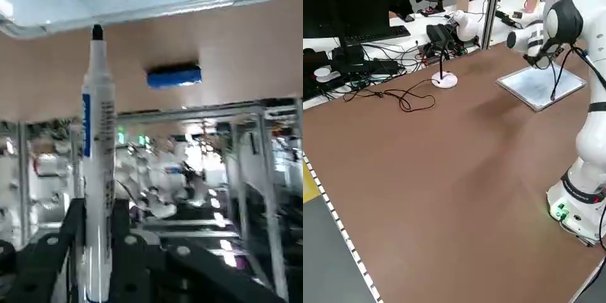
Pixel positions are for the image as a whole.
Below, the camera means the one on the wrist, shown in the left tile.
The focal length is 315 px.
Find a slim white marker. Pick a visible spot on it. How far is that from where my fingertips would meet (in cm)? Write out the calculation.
Where the fingertips would meet: pixel (101, 215), depth ≈ 15.6 cm
Slim white marker: pixel (98, 158), depth ≈ 13.9 cm
Ahead = object depth - fingertip depth = 13.9 - 15.6 = -1.7 cm
Right of the fingertips ≈ 0.0 cm
Down from the fingertips ≈ -3.1 cm
Straight-line distance = √(ahead² + right² + down²) = √((-1.7)² + 0.0² + (-3.1)²) = 3.5 cm
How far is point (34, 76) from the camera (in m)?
0.616
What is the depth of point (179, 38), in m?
0.449
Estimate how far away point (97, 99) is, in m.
0.138
